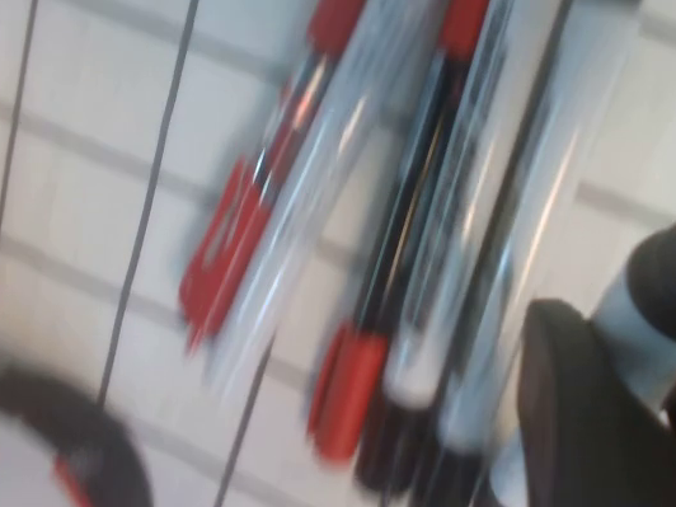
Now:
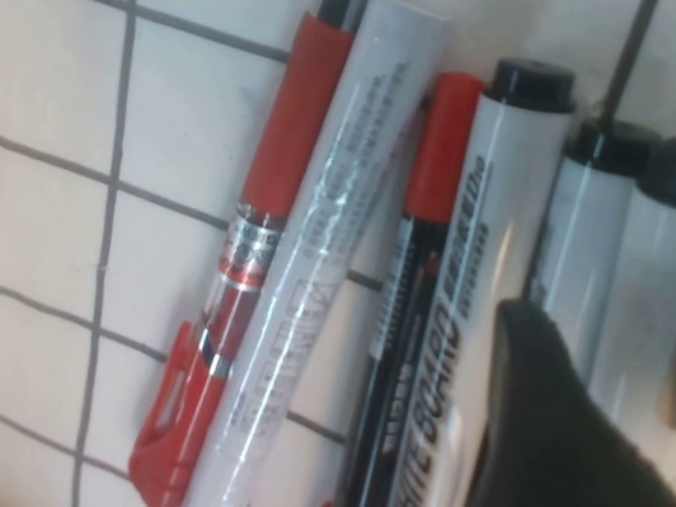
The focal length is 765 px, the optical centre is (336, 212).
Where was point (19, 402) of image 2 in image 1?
[73, 247]
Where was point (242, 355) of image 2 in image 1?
[291, 177]
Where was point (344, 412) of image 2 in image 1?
[367, 237]
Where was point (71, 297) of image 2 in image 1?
[137, 143]
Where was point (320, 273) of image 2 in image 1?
[364, 104]
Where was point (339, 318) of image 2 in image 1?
[371, 154]
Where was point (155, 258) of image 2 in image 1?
[215, 108]
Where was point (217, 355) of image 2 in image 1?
[268, 182]
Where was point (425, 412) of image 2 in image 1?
[444, 211]
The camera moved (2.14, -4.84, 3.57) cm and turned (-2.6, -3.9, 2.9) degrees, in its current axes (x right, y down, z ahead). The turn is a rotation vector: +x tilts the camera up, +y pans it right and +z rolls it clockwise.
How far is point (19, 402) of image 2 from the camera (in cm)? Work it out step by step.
Match in image 1: (73, 247)
Lens distortion: small
Corrected for the turn = (73, 247) rotated by (2.6, 3.9, -2.9) degrees = (131, 224)
Parallax in y = 224 - 402 = -178 px
Pixels from centre = 224 - 212 = 12 px
Depth = (focal length * move down - pixels from centre * move ahead) / parallax = (765 * (-4.84) - 12 * 3.57) / (-178) = (-3702.6 - 42.84) / (-178) = -3745.44 / (-178) = 21.0 cm
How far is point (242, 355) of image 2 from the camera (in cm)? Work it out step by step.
Match in image 1: (291, 177)
Lens distortion: small
Corrected for the turn = (291, 177) rotated by (2.6, 3.9, -2.9) degrees = (340, 143)
Parallax in y = 143 - 355 = -212 px
Pixels from centre = 143 - 212 = -69 px
Depth = (focal length * move down - pixels from centre * move ahead) / parallax = (765 * (-4.84) - (-69) * 3.57) / (-212) = (-3702.6 - (-246.33)) / (-212) = -3456.27 / (-212) = 16.3 cm
